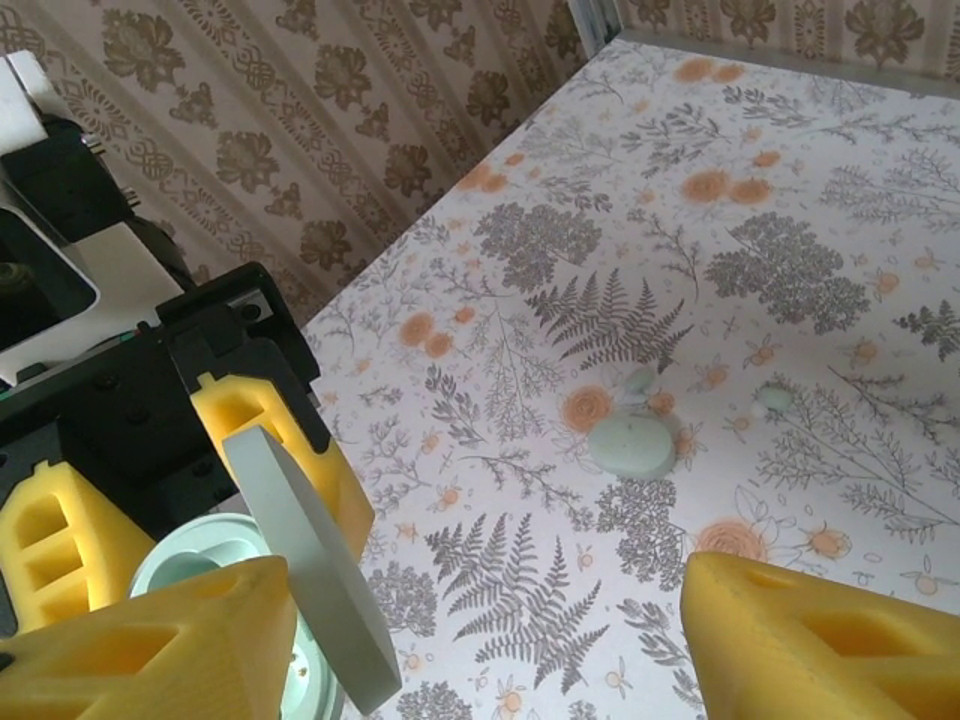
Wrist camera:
1. Compute the lateral displacement of the earbuds at 630,446 from the center of the fingertips.
(A) right by 10 cm
(B) left by 10 cm
A
2. How far does the arm still need to advance before the fingertips are even with the earbuds at 630,446?
(A) 13 cm
(B) 26 cm
B
